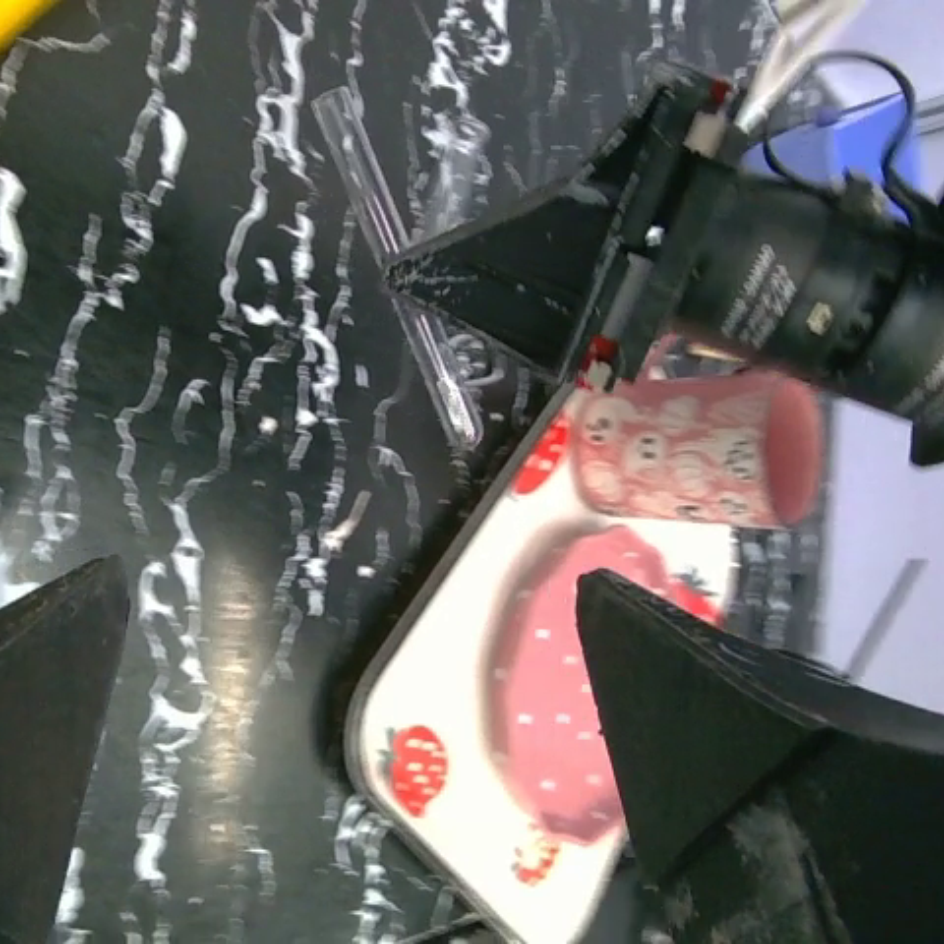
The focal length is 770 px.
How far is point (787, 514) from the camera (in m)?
0.413
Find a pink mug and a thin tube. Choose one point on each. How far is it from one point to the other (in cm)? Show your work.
Pink mug: pixel (722, 451), depth ≈ 40.6 cm
Thin tube: pixel (337, 117), depth ≈ 36.1 cm
Offset in the image plane ≈ 25.7 cm
Depth offset = 40.6 - 36.1 = 4.5 cm
Distance = sqrt(offset in the image plane^2 + depth offset^2) = sqrt(25.7^2 + 4.5^2) = 26.1 cm
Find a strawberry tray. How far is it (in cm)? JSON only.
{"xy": [472, 742], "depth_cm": 43.0}
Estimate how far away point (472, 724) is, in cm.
43.0
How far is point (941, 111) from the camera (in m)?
0.802
